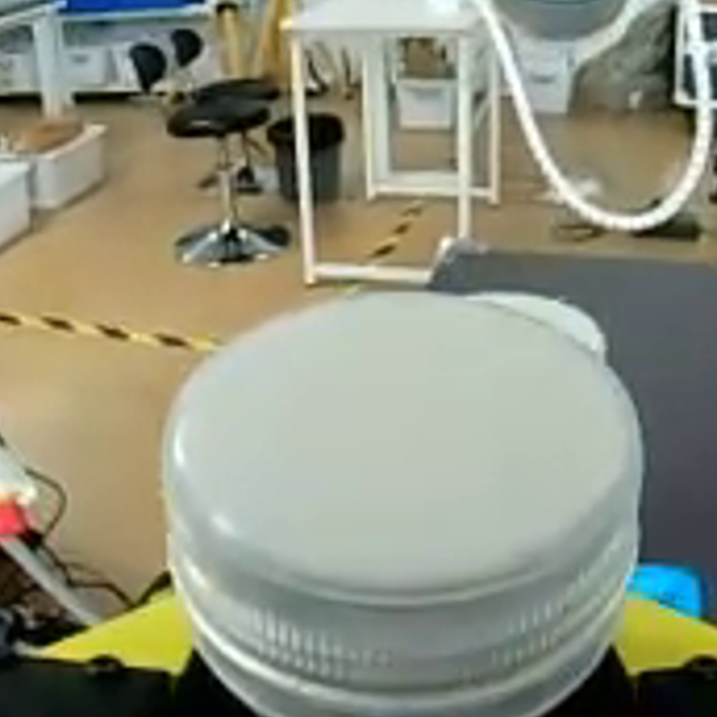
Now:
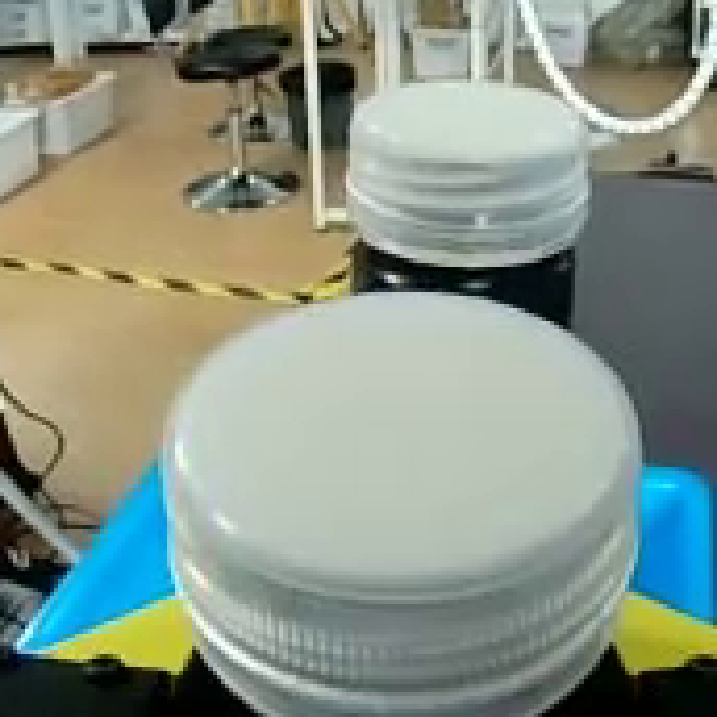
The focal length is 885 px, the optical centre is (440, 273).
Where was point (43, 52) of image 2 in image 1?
[32, 102]
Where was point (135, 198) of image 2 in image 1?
[127, 251]
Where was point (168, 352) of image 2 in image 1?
[164, 408]
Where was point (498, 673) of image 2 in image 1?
on the gripper
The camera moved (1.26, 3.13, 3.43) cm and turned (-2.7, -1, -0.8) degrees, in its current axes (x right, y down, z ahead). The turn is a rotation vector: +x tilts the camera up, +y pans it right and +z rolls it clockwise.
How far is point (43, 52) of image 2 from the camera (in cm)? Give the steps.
Same point in image 1: (32, 102)
Lens distortion: too large to triangulate
Depth ~ 415.5 cm
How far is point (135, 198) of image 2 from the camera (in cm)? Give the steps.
Same point in image 1: (127, 251)
Lens distortion: too large to triangulate
Depth ~ 263.5 cm
